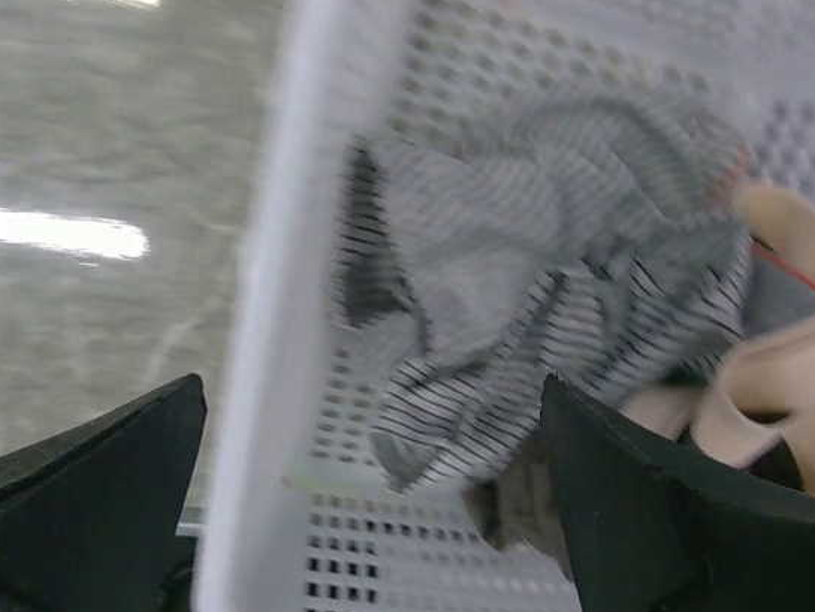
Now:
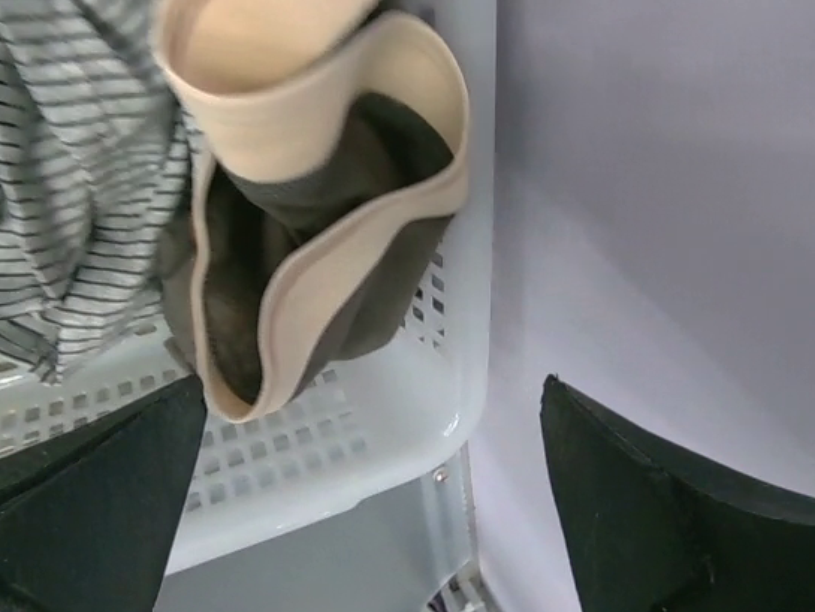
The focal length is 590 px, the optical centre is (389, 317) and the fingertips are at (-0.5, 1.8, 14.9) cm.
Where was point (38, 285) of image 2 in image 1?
[445, 428]
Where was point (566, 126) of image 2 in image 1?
out of view
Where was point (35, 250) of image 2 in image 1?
[469, 409]
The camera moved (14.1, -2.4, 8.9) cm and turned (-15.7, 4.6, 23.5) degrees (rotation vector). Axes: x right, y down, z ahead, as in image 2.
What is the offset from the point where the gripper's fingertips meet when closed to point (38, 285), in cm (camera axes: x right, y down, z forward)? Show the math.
Match in image 1: (445, 428)
Lens distortion: small
Without the rotation = (445, 428) rotated by (15.7, -4.6, -23.5) degrees = (405, 248)
Shift in x = 405 - 38 = 367 px
Pixels from centre = 405 - 389 = 16 px
Depth = (focal length * move right - pixels from centre * move ahead) / shift = (590 * 14.1 - 16 * 8.9) / 367 = (8319 - 142.4) / 367 = 8176.6 / 367 = 22.3 cm
Right of the camera = (x - centre x) * depth / focal length = (38 - 389) * 22.3 / 590 = -13.3 cm
Down from the camera = (y - centre y) * depth / focal length = (285 - 317) * 22.3 / 590 = -1.2 cm
Offset = (right, down, depth) - fingertips = (-13.3, -1.2, 22.3) - (-0.5, 1.8, 14.9) = (-12.8, -3.0, 7.4) cm
Between the fingers? no
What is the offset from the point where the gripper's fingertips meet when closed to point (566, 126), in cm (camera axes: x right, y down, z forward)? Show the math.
Match in image 1: out of view, so can't triangulate
Estimated depth: about 18.7 cm
Right of the camera = (x - centre x) * depth / focal length = (566 - 389) * 18.7 / 590 = 5.6 cm
Down from the camera = (y - centre y) * depth / focal length = (126 - 317) * 18.7 / 590 = -6.1 cm
Offset = (right, down, depth) - fingertips = (5.6, -6.1, 18.7) - (-0.5, 1.8, 14.9) = (6.1, -7.9, 3.8) cm
Between the fingers? no
